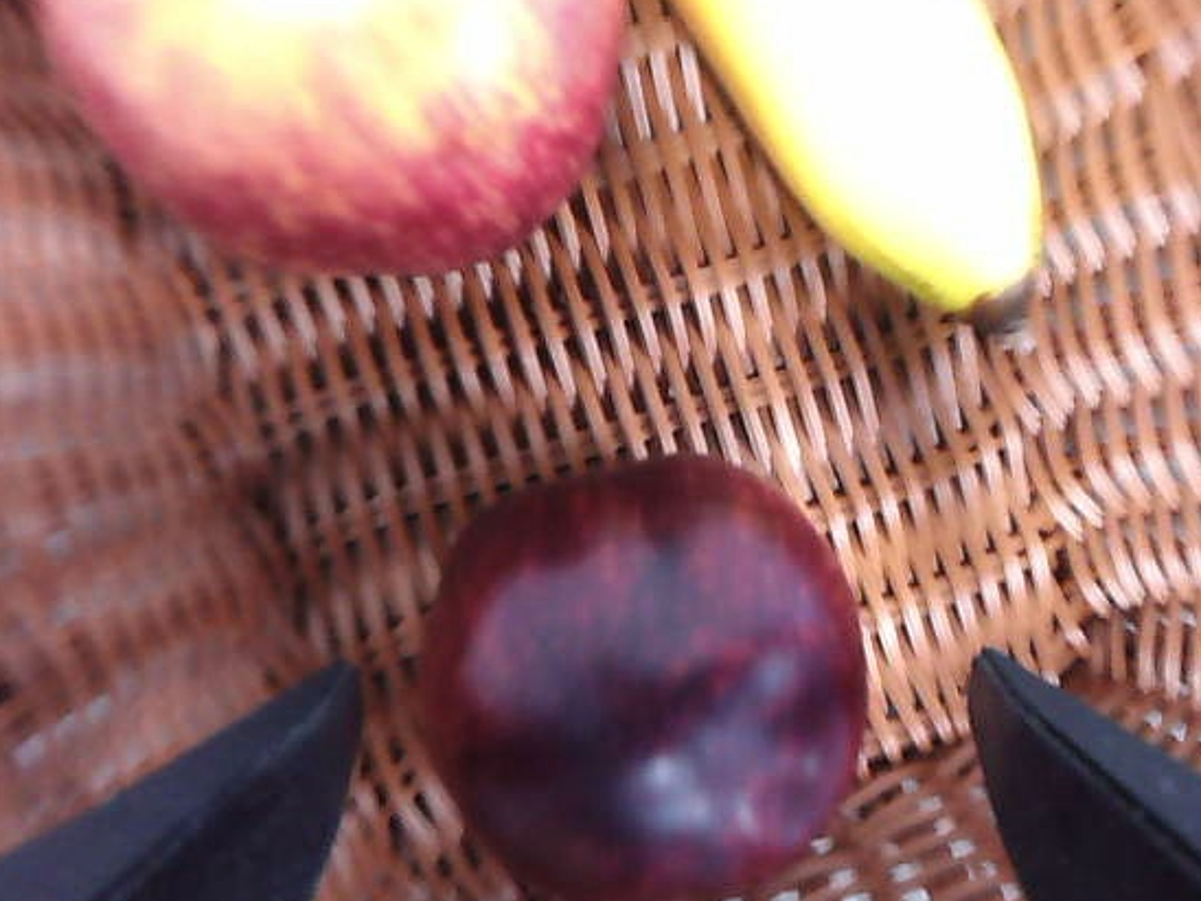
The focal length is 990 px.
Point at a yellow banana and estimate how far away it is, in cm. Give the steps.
Location: (849, 93)
Edges: (770, 154), (991, 23)
Apparent size = sqrt((991 - 770)**2 + (154 - 23)**2) = 257 px
True size ~ 3.6 cm
Depth = focal length * true size / apparent size = 990 * 3.6 / 257 = 13.9 cm
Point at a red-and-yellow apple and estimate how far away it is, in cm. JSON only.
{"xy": [325, 71], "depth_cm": 10.7}
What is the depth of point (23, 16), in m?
0.151
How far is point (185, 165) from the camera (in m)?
0.113
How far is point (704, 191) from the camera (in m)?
0.177
